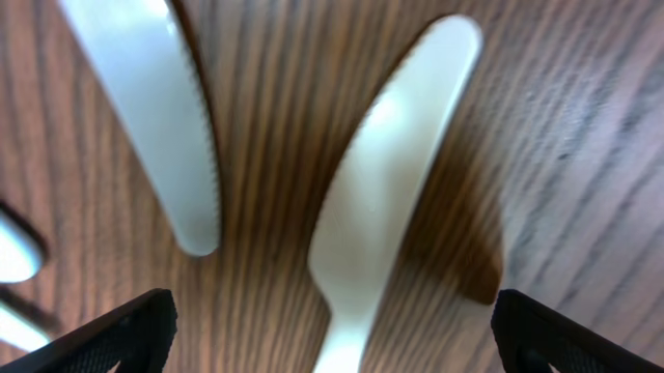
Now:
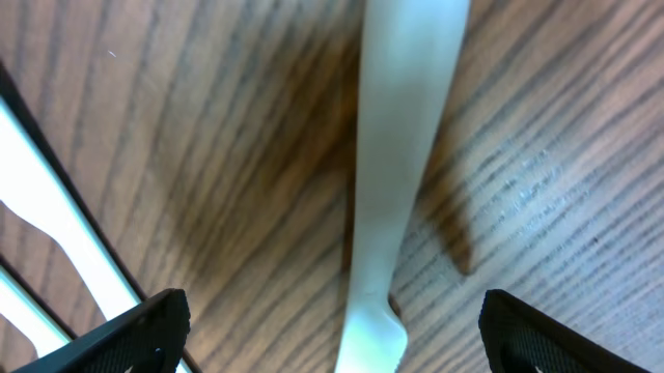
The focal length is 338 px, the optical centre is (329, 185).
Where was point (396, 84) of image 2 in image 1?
out of view
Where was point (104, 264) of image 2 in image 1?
out of view
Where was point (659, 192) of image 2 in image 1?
out of view
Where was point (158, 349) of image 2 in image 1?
on the gripper
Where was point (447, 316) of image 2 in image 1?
out of view
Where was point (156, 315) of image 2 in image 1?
on the gripper
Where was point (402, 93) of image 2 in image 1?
out of view
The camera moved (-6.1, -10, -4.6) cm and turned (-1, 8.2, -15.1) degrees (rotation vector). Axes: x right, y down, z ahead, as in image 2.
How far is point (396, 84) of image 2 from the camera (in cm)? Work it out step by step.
Match in image 1: out of view, so can't triangulate
Depth ≈ 8.4 cm
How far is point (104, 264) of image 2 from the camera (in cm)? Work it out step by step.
Match in image 1: out of view, so can't triangulate
Depth ≈ 11.3 cm
